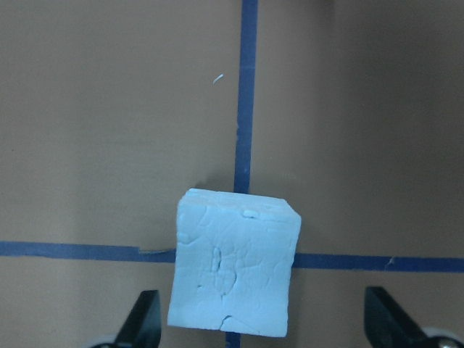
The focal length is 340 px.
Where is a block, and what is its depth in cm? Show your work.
Location: (237, 238)
Endpoints: (176, 256), (290, 268)
Span in pixels = sqrt((290 - 176)^2 + (268 - 256)^2) = 115 px
Physical span ≈ 5.4 cm
Depth = focal length * physical span / span in pixels = 340 * 5.4 / 115 = 16.0 cm
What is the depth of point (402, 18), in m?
0.21
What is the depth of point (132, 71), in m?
0.21
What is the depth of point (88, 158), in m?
0.21
